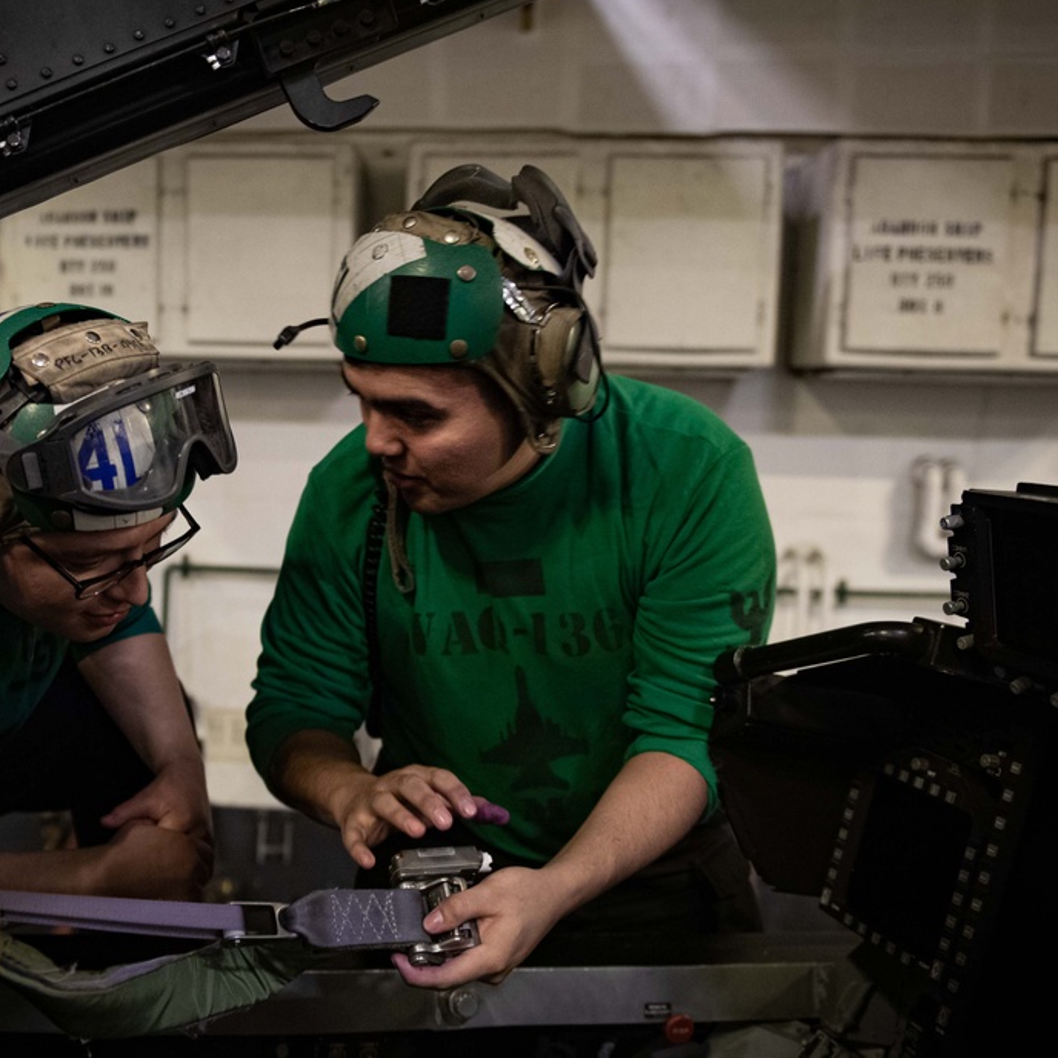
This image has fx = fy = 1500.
The width of the sailor in green shirt seen at (512, 591) is 46.5 cm.
The distance from the camera to the sailor in green shirt seen at (512, 591) comes out to 138.7 cm.
The span of the metal ratchet buckle seen at (437, 889) from edge to edge is 7.0 cm.
